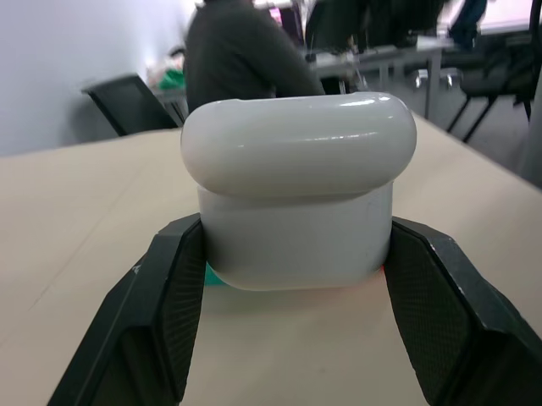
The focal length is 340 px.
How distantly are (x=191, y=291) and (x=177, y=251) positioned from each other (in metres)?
0.012

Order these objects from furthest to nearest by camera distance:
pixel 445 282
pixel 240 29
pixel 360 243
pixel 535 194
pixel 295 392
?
pixel 240 29 > pixel 535 194 > pixel 295 392 > pixel 360 243 > pixel 445 282

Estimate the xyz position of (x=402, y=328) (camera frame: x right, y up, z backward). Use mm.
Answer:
(33, -31, -82)

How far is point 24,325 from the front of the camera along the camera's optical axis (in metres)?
0.227

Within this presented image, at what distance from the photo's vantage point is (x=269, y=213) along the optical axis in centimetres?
8.4

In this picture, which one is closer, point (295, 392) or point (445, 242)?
point (445, 242)

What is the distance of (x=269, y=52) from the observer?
904mm

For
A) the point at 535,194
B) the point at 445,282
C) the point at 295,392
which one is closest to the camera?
the point at 445,282

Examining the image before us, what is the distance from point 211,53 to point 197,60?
0.076m

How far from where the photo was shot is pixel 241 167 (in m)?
0.074

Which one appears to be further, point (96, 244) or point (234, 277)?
point (96, 244)

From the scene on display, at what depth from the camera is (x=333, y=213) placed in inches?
3.26

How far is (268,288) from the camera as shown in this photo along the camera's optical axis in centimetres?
9.0

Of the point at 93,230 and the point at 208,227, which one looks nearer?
the point at 208,227

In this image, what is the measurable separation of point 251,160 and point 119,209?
1.135 ft

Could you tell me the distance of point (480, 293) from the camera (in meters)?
0.061

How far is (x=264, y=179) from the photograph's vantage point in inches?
2.97

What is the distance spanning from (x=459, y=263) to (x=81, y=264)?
30.2 cm

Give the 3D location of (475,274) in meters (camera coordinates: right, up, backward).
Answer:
(0.041, -0.014, -0.065)

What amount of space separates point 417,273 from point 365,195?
0.071 ft

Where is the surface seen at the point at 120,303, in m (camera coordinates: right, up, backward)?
(-0.028, -0.019, -0.063)

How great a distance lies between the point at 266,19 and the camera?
0.903 meters
